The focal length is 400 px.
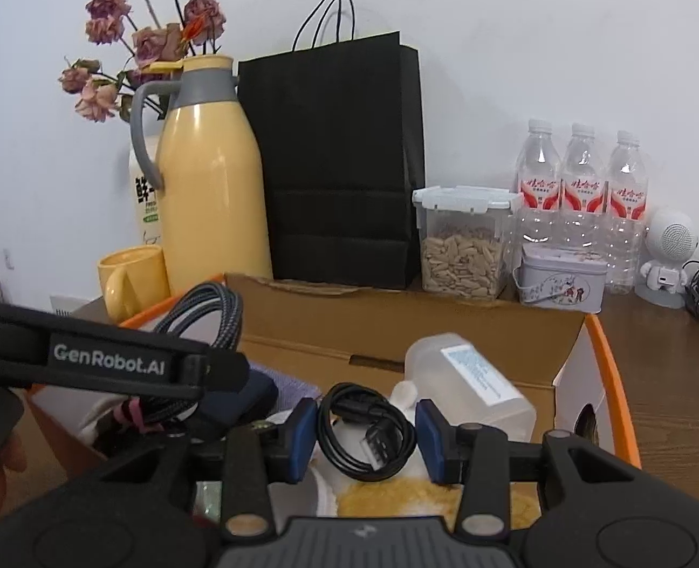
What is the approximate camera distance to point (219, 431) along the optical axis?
218 millimetres

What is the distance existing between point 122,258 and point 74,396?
34.5 centimetres

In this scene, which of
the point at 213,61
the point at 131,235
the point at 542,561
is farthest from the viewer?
the point at 131,235

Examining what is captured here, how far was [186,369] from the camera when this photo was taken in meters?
0.123

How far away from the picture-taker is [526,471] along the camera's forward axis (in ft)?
0.271

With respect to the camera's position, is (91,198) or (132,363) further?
(91,198)

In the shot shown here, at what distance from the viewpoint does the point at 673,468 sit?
7.03 inches

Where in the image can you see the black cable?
(366, 436)

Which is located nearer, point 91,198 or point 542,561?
point 542,561

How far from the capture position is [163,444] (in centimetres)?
8.1

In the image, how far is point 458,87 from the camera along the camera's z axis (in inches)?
19.92

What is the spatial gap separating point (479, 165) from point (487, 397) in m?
0.435

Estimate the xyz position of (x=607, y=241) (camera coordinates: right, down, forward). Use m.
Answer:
(0.334, -0.061, 0.445)

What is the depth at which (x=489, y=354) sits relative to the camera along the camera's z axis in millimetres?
293

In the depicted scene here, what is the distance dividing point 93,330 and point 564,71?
589 millimetres

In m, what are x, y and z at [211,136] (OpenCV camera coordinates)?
(-0.156, -0.167, 0.412)

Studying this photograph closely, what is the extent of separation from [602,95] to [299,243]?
1.573 ft

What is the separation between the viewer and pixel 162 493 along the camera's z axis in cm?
6.1
